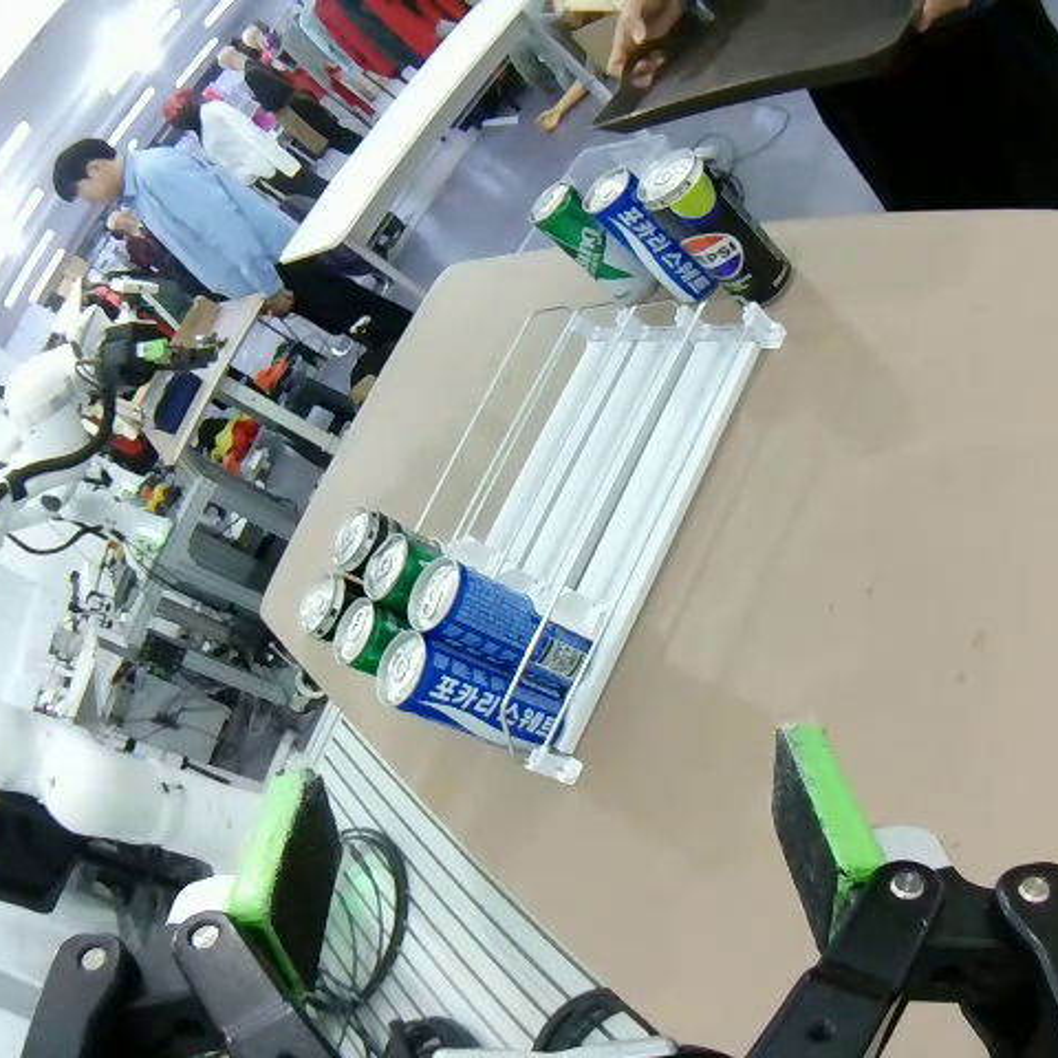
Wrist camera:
Query: What's the grasp width for the blue Pocari Sweat can at pixel [486, 618]? Measure in meters.
Result: 0.051 m
Query: Estimate the camera's range to the blue Pocari Sweat can at pixel [486, 618]. Measure in meters.
Result: 0.510 m
Query: From this vantage point, how far off is the green can at pixel [369, 629]? Measure in meters.
Result: 0.550 m
Query: How far is the green can at pixel [369, 629] to the blue Pocari Sweat can at pixel [486, 618]? Measure in meters.
Result: 0.101 m
